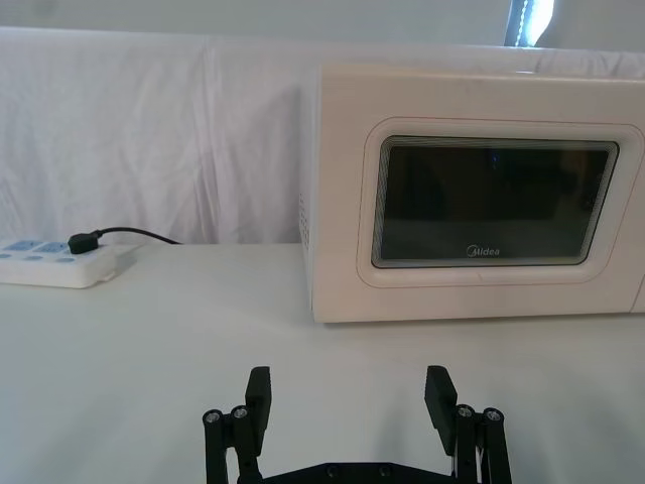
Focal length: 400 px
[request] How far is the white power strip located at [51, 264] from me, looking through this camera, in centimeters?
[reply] 46.5 centimeters.
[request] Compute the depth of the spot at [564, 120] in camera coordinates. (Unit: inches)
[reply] 13.4 inches.
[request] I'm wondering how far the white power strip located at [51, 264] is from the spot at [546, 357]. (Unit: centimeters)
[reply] 54.4 centimeters.
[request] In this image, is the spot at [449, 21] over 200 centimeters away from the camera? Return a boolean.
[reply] False
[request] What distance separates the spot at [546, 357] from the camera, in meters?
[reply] 0.373 meters.
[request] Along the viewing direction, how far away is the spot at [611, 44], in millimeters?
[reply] 869 millimeters.
